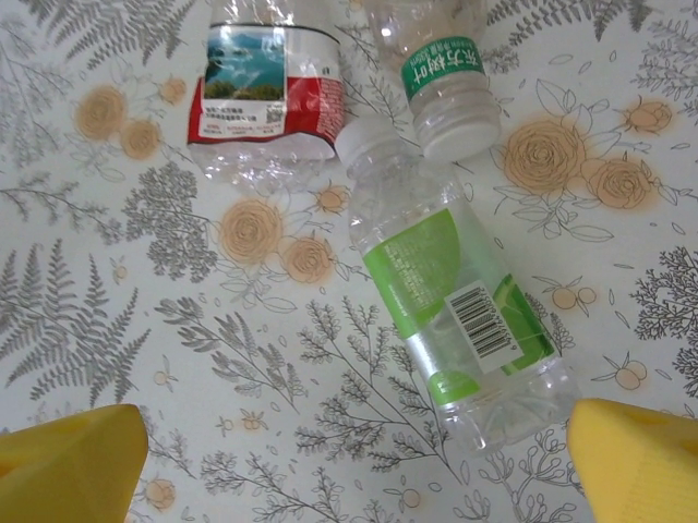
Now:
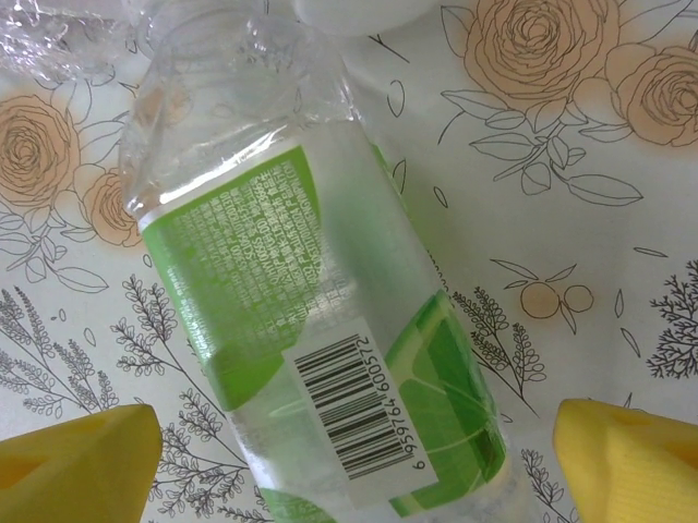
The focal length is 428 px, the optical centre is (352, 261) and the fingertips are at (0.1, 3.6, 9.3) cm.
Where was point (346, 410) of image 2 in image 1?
[476, 323]
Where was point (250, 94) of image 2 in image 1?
[415, 188]
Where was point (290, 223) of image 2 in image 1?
[444, 241]
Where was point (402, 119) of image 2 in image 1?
[473, 202]
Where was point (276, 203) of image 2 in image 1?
[437, 233]
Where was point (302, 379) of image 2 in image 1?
[454, 310]
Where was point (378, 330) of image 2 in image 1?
[488, 285]
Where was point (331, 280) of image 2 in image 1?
[464, 262]
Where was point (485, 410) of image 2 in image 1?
[541, 326]
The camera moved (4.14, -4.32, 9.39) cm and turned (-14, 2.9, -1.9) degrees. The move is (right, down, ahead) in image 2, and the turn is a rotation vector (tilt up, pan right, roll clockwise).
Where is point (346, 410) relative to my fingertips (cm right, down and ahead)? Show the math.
In image 1: (476, 323)
Lens distortion: small
Corrected for the turn = (476, 323) rotated by (14, -2.9, 1.9) degrees = (452, 221)
Shift in y = 221 − 410 = -189 px
Pixels from centre = 221 − 261 = -40 px
Depth = (focal length × move down − pixels from centre × move ahead) ÷ shift = (428 × (-4.32) − (-40) × 9.39) ÷ (-189) = (-1848.96 − (-375.6)) ÷ (-189) = -1473.36 ÷ (-189) = 7.8 cm
Right of the camera = (x − centre x) × depth ÷ focal length = (346 − 352) × 7.8 ÷ 428 = -0.1 cm
Down from the camera = (y − centre y) × depth ÷ focal length = (410 − 261) × 7.8 ÷ 428 = 2.7 cm
From the fingertips = (right, down, depth) − fingertips = (-0.1, 2.7, 7.8) − (0.1, 3.6, 9.3) = (-0.2, -0.9, -1.5) cm
If I closed now, would that point be between the fingertips? maybe
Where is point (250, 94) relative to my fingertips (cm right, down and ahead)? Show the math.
In image 1: (415, 188)
Lens distortion: small
Corrected for the turn = (415, 188) rotated by (14, -2.9, 1.9) degrees = (401, 76)
Shift in x = 401 − 250 = 151 px
Pixels from centre = 401 − 352 = 49 px
Depth = (focal length × move right − pixels from centre × move ahead) ÷ shift = (428 × 4.14 − 49 × 9.39) ÷ 151 = (1771.92 − 460.11) ÷ 151 = 1311.81 ÷ 151 = 8.7 cm
Right of the camera = (x − centre x) × depth ÷ focal length = (250 − 352) × 8.7 ÷ 428 = -2.1 cm
Down from the camera = (y − centre y) × depth ÷ focal length = (94 − 261) × 8.7 ÷ 428 = -3.4 cm
From the fingertips = (right, down, depth) − fingertips = (-2.1, -3.4, 8.7) − (0.1, 3.6, 9.3) = (-2.2, -7.0, -0.6) cm
If I closed now, would that point be between the fingertips? no
